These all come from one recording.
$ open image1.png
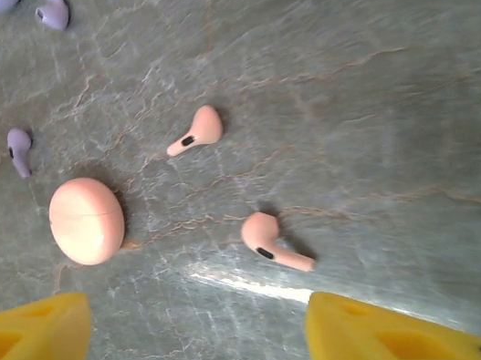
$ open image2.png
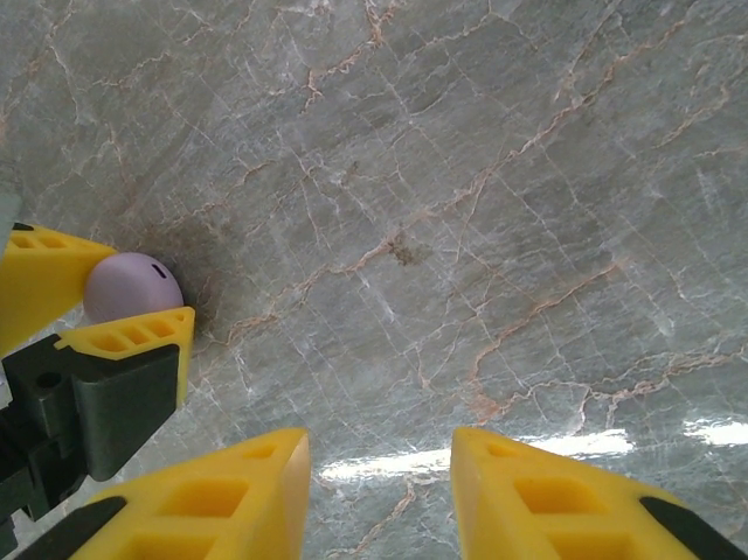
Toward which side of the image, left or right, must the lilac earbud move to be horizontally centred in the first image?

right

